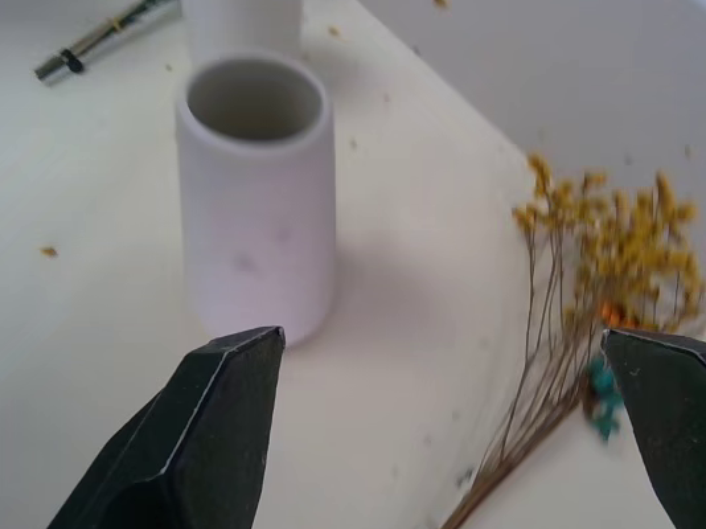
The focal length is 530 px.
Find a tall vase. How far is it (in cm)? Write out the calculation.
Position in the image: (234, 13)
Opposite edges: (185, 19), (300, 19)
Apparent span = 300 - 185 = 115 px
Physical span ≈ 7.4 cm
Distance from the camera = focal length · physical span / apparent span = 530 · 7.4 / 115 = 34.1 cm
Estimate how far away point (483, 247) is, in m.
0.362
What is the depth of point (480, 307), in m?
0.337
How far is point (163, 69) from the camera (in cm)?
37.3
